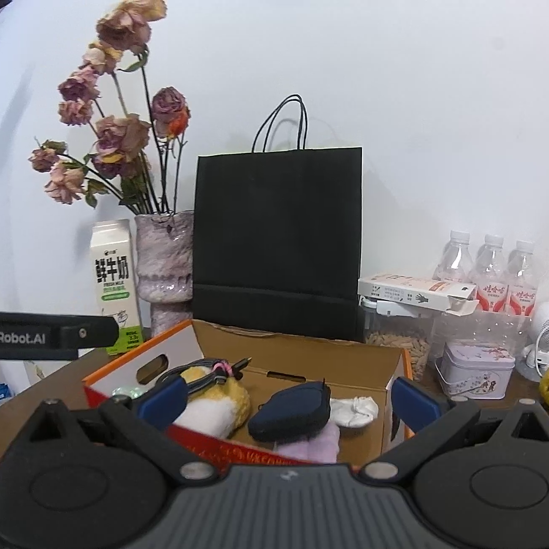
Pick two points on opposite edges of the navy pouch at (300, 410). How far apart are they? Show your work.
Physical size: about 7.1 cm
Endpoints: (248, 421), (329, 404)
Size in pixels = sqrt((329 - 248)^2 + (421 - 404)^2) = 83 px
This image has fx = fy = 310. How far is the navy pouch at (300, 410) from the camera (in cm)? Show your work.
Distance from the camera = focal length * physical size / size in pixels = 310 * 7.1 / 83 = 26.5 cm
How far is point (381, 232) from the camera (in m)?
0.492
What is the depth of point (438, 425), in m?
0.071
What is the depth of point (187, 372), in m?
0.358
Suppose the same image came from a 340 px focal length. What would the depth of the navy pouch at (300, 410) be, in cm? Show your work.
Distance from the camera = focal length * physical size / size in pixels = 340 * 7.1 / 83 = 29.1 cm
